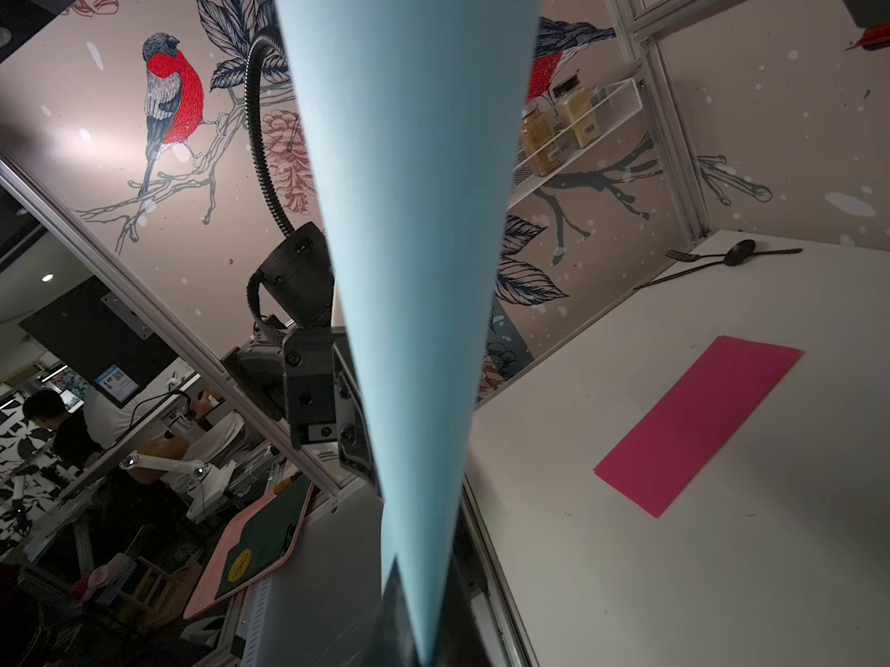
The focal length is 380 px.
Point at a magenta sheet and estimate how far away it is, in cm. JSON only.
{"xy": [652, 464], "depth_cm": 51.6}
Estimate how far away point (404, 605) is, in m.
0.066
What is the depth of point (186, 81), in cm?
62.2
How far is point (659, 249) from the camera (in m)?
0.865
